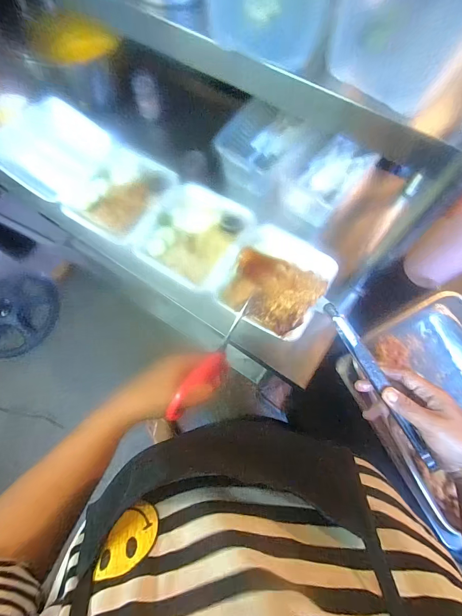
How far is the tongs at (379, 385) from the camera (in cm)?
35.5
